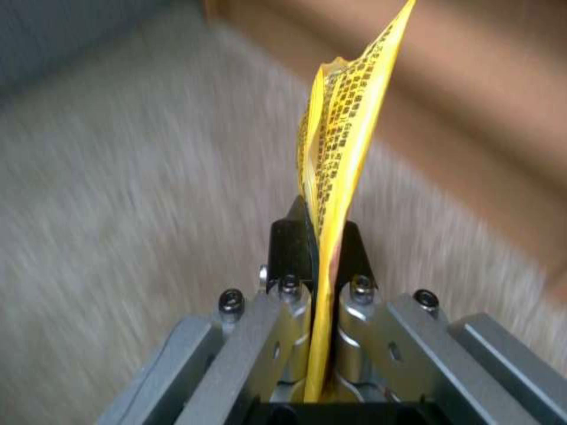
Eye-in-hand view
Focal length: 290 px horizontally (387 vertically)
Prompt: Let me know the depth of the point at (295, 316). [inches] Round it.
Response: ~3 inches

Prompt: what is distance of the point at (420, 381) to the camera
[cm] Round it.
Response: ~7 centimetres

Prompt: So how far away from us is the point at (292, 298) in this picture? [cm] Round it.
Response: ~9 centimetres

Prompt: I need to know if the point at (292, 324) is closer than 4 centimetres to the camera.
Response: nope

